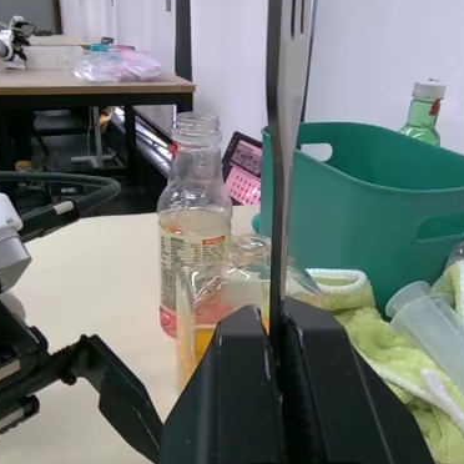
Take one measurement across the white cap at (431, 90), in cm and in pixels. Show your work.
Physical size ≈ 3.8 cm
Opposite edges: (413, 90), (444, 90)
Apparent size = 444 - 413 = 31 px
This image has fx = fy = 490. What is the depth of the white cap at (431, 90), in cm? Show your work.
Depth = focal length · physical size / apparent size = 490 · 3.8 / 31 = 60.1 cm
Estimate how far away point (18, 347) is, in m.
0.199
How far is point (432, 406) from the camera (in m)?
0.347
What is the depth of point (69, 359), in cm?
22.7
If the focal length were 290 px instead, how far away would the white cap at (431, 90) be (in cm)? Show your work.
Depth = focal length · physical size / apparent size = 290 · 3.8 / 31 = 35.5 cm
